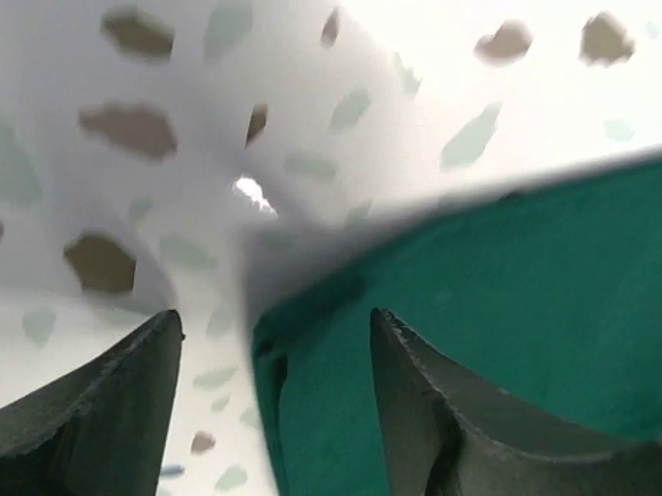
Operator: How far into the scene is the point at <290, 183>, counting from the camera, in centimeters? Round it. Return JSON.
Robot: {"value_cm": 14}
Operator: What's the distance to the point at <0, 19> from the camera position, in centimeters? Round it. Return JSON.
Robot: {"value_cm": 10}
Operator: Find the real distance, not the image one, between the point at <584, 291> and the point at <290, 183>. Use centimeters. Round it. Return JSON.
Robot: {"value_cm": 12}
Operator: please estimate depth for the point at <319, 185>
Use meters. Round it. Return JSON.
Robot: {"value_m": 0.14}
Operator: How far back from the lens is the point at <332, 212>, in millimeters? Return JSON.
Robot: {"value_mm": 147}
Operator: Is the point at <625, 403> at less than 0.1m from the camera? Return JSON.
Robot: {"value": false}
